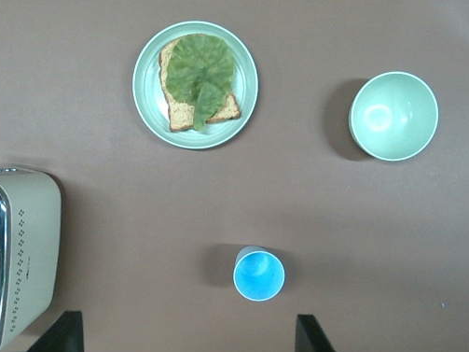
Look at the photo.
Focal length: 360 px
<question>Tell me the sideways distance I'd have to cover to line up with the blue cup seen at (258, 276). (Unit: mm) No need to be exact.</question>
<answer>right: 85 millimeters</answer>
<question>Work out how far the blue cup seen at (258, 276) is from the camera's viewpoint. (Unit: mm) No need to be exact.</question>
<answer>594 millimeters</answer>
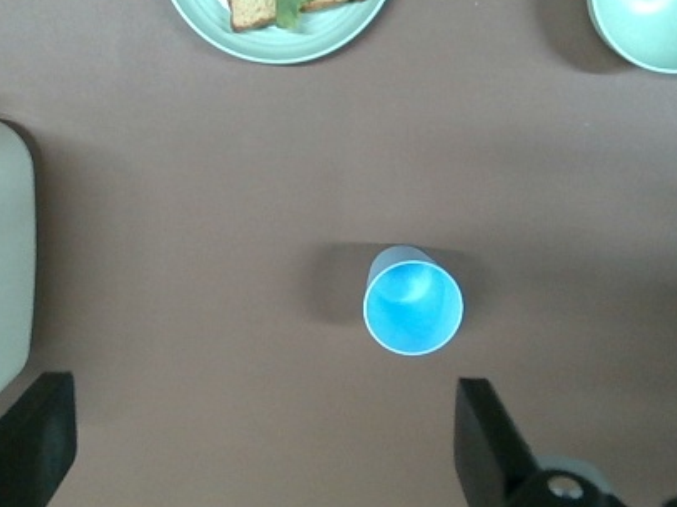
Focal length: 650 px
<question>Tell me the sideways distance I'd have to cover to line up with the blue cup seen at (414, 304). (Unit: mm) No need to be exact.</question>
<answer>right: 104 millimeters</answer>
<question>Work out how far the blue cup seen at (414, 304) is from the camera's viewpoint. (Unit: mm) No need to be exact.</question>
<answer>571 millimeters</answer>
